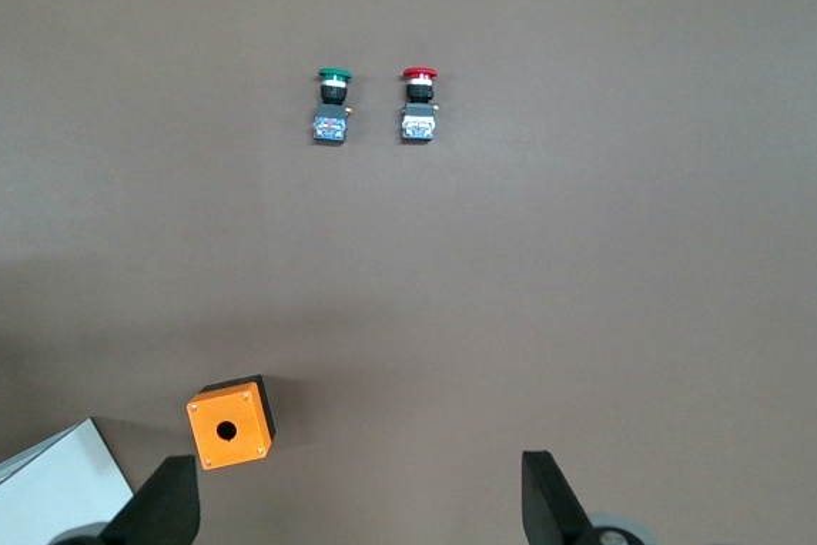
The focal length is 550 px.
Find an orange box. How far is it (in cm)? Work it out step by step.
Position in the image: (230, 415)
Edges: (223, 383), (240, 463)
Apparent size = √((240 - 223)² + (463 - 383)²) = 82 px
True size ≈ 9.0 cm
Distance = focal length · true size / apparent size = 550 · 9.0 / 82 = 60.4 cm
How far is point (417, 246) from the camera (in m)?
0.658
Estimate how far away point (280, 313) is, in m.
0.659
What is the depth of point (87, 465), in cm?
60.9
